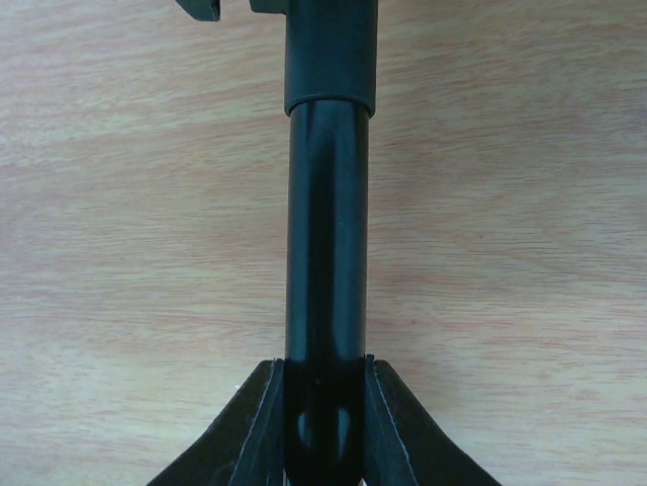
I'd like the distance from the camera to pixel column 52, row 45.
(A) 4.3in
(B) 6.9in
B
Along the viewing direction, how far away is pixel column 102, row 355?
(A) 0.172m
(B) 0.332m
A
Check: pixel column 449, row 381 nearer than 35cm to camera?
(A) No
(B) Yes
B
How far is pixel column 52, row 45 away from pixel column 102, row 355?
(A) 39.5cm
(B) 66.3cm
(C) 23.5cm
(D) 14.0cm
D
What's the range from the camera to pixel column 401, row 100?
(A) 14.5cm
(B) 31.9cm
A
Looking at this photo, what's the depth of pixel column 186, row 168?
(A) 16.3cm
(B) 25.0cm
A
